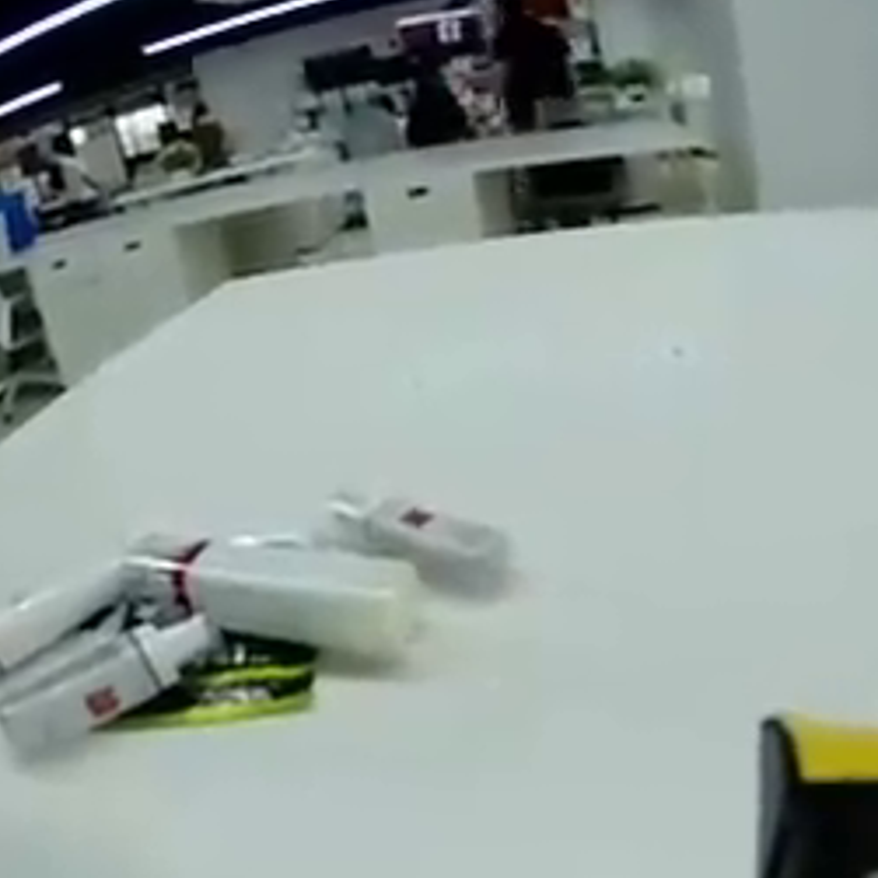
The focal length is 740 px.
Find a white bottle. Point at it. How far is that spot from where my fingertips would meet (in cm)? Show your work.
Where the fingertips would meet: at (415, 707), depth: about 12.8 cm
White bottle: at (309, 596), depth: about 34.0 cm
Forward = object depth - fingertip depth = 34.0 - 12.8 = 21.2 cm
Right of the fingertips: about -3.3 cm
Down from the fingertips: about 3.4 cm
Distance = sqrt(forward^2 + right^2 + down^2) = sqrt(21.2^2 + (-3.3)^2 + 3.4^2) = 21.7 cm
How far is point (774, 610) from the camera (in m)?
0.292
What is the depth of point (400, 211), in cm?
241.5
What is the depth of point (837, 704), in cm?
23.1
